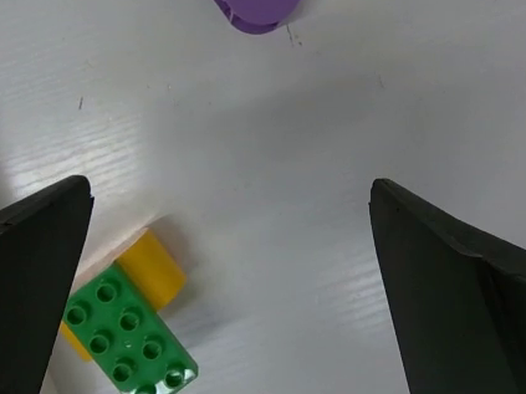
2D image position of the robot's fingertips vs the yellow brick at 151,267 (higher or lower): Higher
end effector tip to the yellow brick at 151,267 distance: 9.9 cm
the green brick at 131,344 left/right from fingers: Left: 4.5 cm
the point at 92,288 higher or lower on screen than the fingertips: Lower
